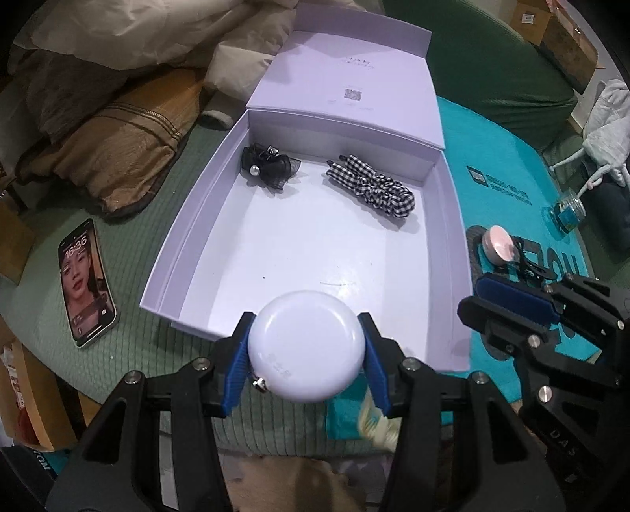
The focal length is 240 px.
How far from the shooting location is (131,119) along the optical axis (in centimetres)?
19.2

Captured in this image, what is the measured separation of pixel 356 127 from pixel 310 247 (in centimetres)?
13.4

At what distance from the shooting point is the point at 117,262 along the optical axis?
0.643 ft

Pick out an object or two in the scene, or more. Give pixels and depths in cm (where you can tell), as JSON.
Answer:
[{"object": "open lilac box", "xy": [197, 220], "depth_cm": 18.4}, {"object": "small glass jar", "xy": [569, 206]}, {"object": "pink round case", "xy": [498, 244], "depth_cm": 22.5}, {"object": "teal mat", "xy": [492, 157], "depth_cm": 33.9}, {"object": "black bow clip", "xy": [267, 167], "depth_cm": 22.2}, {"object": "white round case", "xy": [305, 350], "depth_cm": 9.5}]

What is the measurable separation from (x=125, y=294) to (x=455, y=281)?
0.982 feet

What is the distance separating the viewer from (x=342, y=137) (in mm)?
233

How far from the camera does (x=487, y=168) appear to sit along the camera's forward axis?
318 mm

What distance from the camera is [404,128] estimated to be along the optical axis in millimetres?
209

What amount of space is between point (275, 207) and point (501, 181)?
391mm

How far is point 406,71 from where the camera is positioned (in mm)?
217

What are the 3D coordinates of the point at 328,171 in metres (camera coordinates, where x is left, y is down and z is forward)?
(-0.019, -0.090, 0.236)

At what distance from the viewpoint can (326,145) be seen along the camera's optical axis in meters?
0.244

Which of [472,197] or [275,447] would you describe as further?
[472,197]

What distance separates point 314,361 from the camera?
93 mm

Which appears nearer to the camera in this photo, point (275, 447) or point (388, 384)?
point (388, 384)

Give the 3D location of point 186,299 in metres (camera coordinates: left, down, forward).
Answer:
(0.103, 0.033, 0.181)

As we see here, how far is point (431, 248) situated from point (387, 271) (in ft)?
0.185
